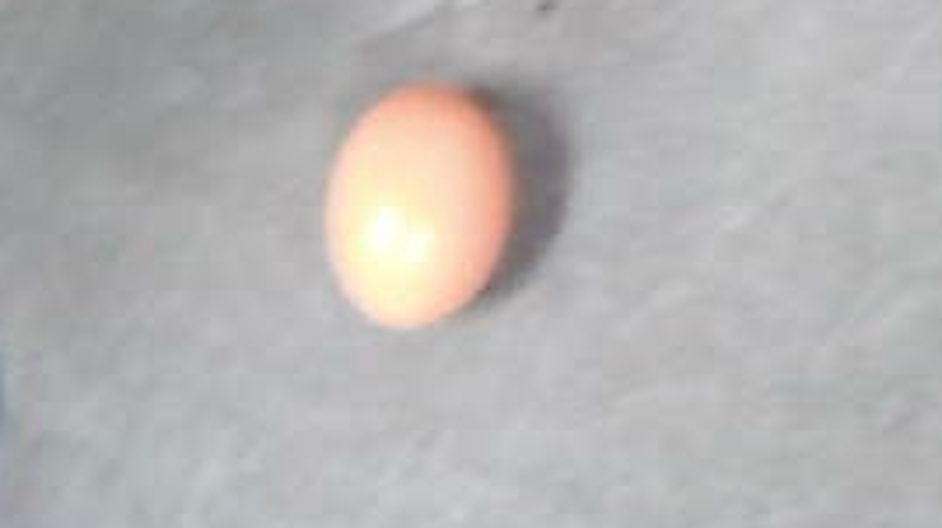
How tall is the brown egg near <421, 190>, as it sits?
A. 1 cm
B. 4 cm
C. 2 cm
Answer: B.
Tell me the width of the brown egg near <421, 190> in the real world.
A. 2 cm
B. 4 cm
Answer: B.
